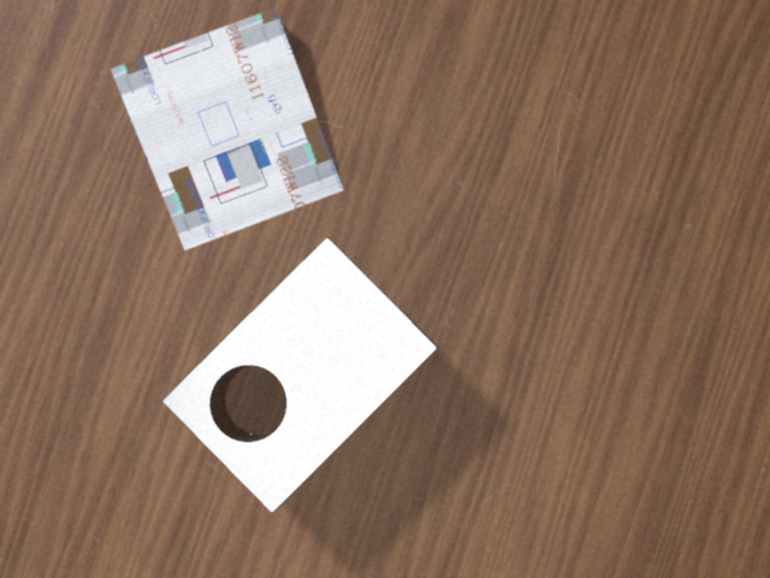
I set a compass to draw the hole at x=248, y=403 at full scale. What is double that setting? Roughly 0.029 m.
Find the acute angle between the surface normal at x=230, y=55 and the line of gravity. Roughly 15 deg.
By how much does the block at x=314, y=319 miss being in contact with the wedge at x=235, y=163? Roughly 0.021 m.
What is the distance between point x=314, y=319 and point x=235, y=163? Roughly 0.082 m.
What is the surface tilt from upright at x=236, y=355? Roughly 90 deg.
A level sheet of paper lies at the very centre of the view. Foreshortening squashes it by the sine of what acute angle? Roughly 86 deg.
